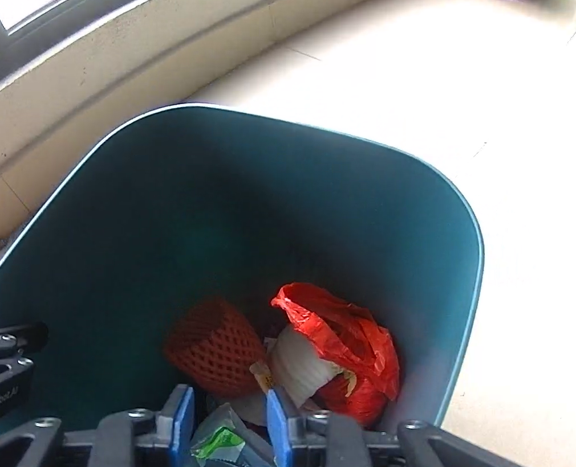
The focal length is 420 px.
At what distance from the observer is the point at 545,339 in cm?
43.9

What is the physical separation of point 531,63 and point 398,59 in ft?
1.10

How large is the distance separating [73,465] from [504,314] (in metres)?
0.50

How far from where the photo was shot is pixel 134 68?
2.060ft

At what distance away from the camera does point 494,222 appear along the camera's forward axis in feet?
1.77

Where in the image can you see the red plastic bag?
(347, 348)

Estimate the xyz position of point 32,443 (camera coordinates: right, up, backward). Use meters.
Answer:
(-0.053, -0.043, -0.067)

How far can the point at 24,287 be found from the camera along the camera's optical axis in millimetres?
211

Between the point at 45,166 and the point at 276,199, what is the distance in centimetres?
49.5

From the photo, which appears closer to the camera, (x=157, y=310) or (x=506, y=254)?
(x=157, y=310)

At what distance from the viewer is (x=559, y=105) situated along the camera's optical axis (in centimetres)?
69.9

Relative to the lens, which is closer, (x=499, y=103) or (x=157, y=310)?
(x=157, y=310)

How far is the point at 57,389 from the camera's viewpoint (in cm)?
23.3

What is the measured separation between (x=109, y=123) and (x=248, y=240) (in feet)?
1.49

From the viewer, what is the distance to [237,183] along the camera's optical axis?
0.30 metres

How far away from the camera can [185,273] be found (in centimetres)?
33.8

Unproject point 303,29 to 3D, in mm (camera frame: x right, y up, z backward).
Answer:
(45, 454, -857)

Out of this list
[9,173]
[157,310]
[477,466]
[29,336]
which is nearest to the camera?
[477,466]
